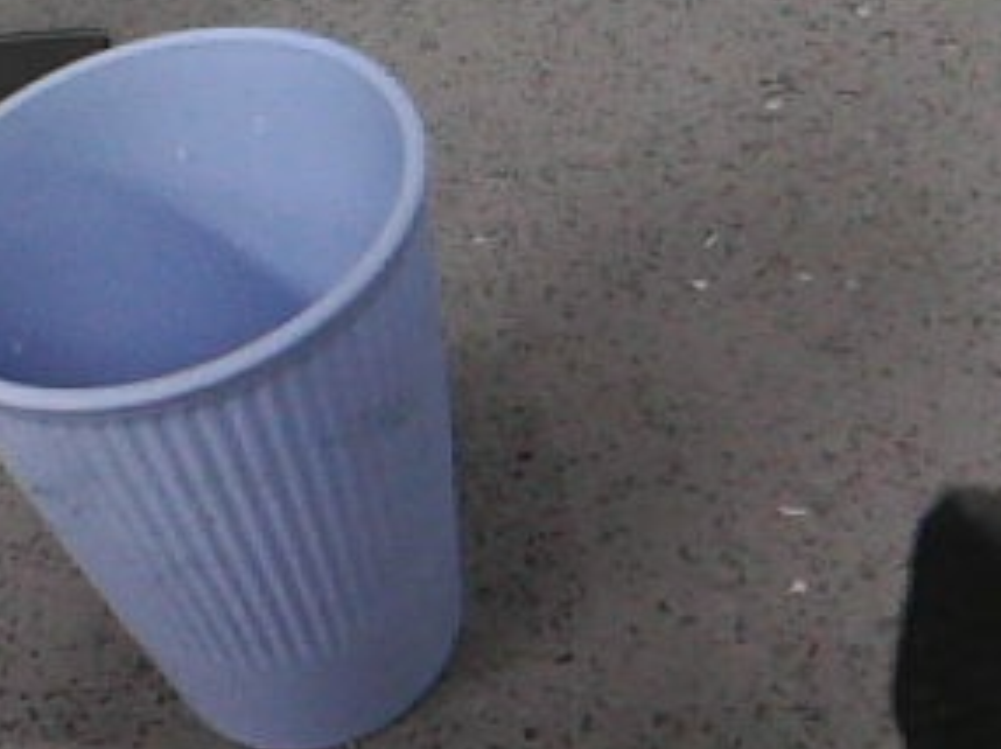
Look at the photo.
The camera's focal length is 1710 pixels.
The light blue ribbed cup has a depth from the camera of 29.9 cm.
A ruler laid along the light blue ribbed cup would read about 11.5 cm.
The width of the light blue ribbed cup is 7.1 cm.
